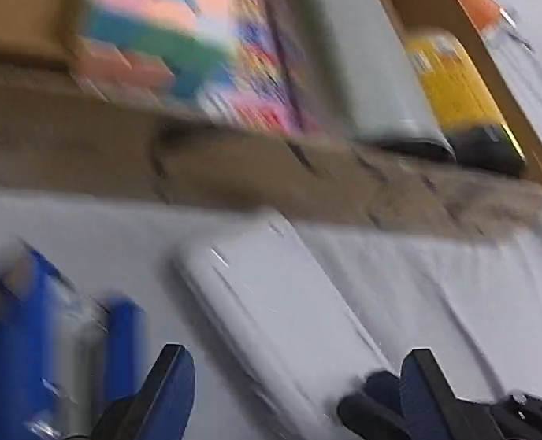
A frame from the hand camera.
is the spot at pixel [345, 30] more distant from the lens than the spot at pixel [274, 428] yes
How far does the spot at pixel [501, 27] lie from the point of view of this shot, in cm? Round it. 60
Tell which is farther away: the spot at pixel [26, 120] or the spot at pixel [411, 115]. spot at pixel [411, 115]
